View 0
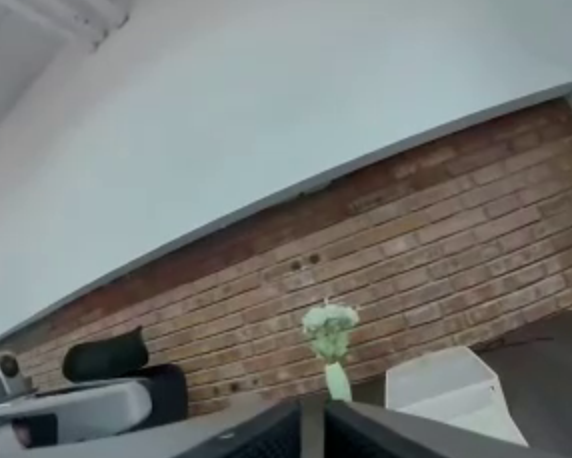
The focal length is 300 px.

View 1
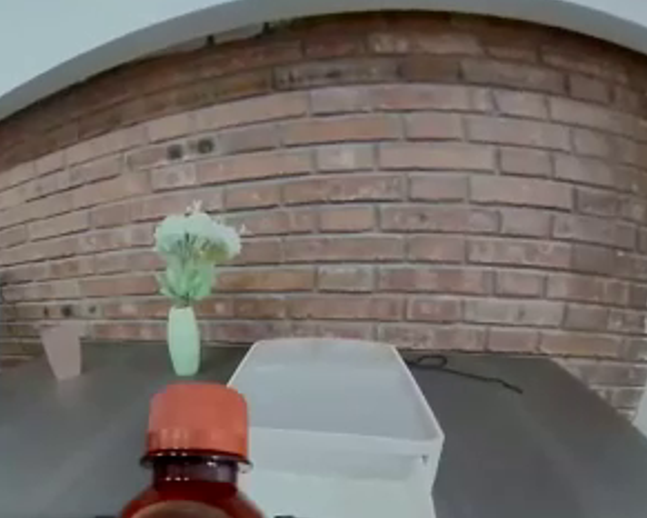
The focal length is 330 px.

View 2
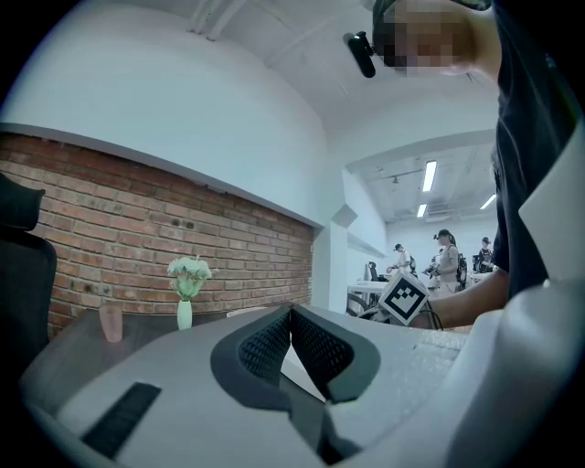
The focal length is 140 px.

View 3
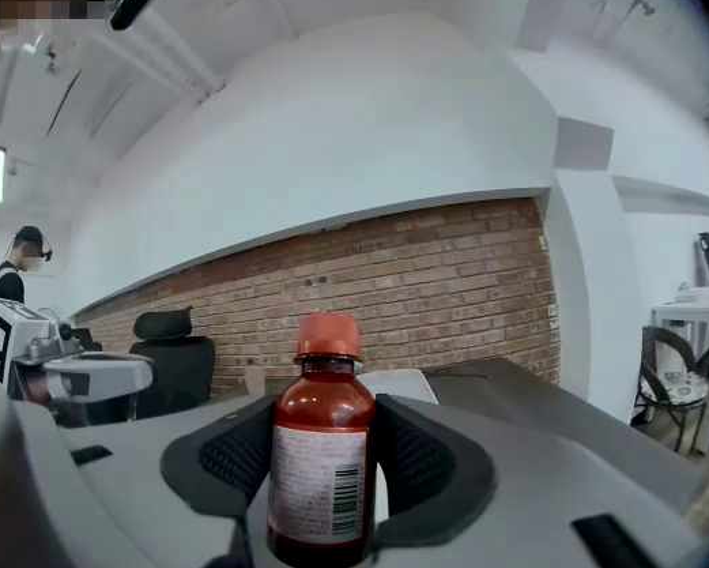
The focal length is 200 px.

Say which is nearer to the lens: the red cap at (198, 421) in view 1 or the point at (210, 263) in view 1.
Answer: The red cap at (198, 421) in view 1
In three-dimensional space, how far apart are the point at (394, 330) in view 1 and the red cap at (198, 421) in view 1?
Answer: ~27.4 inches
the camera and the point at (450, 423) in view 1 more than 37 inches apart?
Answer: No
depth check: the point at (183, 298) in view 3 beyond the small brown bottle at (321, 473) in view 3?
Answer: Yes
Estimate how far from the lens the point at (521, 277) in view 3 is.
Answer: ~31.7 inches
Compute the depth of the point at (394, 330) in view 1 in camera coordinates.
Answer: ~29.0 inches
